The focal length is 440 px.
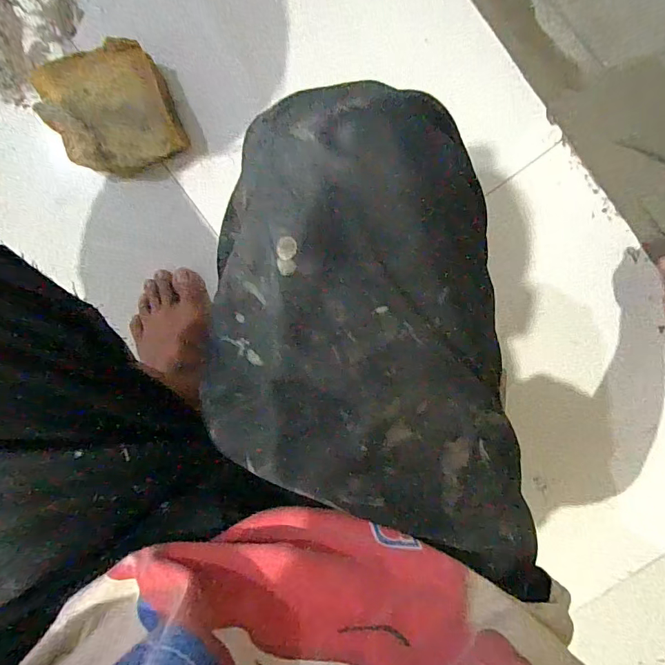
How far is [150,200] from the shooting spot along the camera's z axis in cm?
59.8

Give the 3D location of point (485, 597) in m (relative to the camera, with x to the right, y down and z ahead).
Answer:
(0.086, 0.149, 0.247)

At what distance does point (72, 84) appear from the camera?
20.79 inches

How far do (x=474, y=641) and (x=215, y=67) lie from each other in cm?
68.9

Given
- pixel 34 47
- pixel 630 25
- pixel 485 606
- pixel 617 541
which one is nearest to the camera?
pixel 485 606

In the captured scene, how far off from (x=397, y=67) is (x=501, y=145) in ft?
0.56

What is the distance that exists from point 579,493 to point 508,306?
12.11 inches

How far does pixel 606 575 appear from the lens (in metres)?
0.66

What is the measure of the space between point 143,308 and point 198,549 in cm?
43.7

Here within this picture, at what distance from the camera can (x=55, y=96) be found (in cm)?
53.3

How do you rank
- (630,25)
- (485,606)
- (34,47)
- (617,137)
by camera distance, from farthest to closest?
(34,47) → (617,137) → (630,25) → (485,606)

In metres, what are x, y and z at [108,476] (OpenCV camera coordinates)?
(-0.171, 0.110, 0.337)

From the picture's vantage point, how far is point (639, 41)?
415 millimetres

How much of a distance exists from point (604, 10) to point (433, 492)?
48.2 cm

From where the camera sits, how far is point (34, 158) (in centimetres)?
58.7

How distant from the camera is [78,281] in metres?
0.62

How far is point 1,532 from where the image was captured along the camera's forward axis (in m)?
0.27

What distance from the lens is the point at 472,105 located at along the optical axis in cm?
58.0

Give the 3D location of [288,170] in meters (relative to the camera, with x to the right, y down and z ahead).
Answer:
(-0.021, -0.078, 0.210)

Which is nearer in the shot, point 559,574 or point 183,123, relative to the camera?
point 183,123

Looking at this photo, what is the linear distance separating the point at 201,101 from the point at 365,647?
24.95 inches

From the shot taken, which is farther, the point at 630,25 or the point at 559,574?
the point at 559,574
